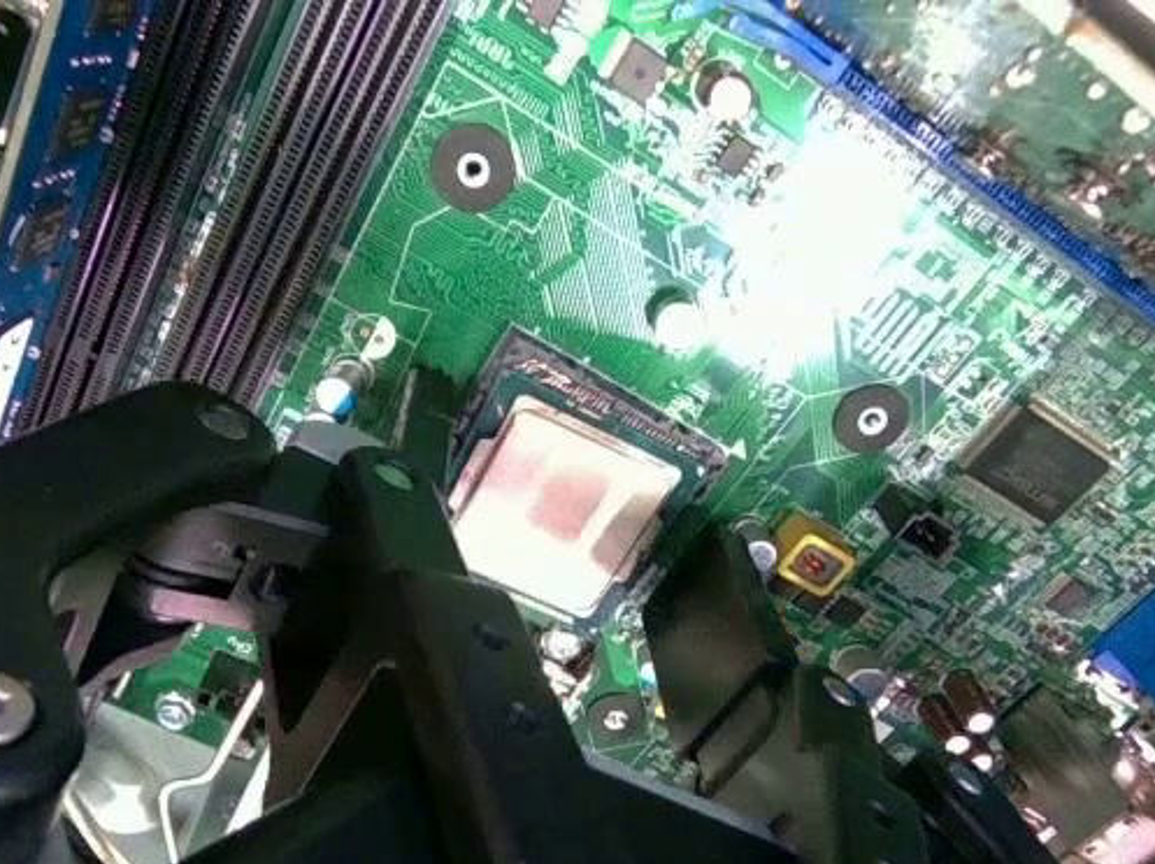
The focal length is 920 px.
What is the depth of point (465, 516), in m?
0.151
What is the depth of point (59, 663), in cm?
7.1
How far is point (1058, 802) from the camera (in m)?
0.164
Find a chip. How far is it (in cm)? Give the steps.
Position in the image: (1030, 458)
Edges: (1004, 501), (1068, 424)
Size in pixels = √((1068 − 1004)² + (501 − 424)²) = 100 px
Actual size ≈ 1.6 cm
Depth = focal length × actual size ÷ size in pixels = 920 × 1.6 ÷ 100 = 14.7 cm
